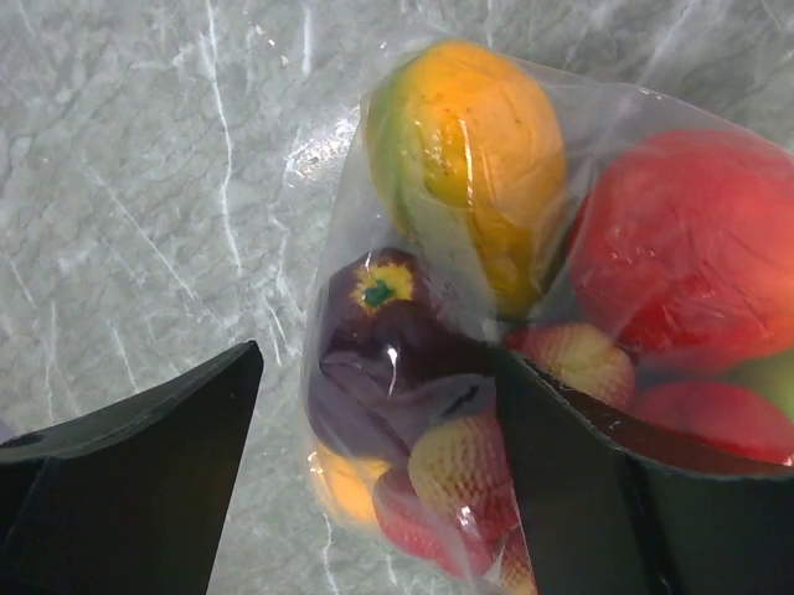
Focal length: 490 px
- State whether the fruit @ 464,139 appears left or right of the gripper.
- I'd say right.
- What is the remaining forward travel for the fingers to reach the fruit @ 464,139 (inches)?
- Close to 1.9 in.
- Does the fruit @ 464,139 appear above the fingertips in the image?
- Yes.
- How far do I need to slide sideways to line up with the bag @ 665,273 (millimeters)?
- Approximately 83 mm right.
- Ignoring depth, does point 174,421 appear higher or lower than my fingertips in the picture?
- Point 174,421 is lower in the picture.
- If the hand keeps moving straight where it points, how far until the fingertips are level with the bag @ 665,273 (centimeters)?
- Something like 1.3 cm.
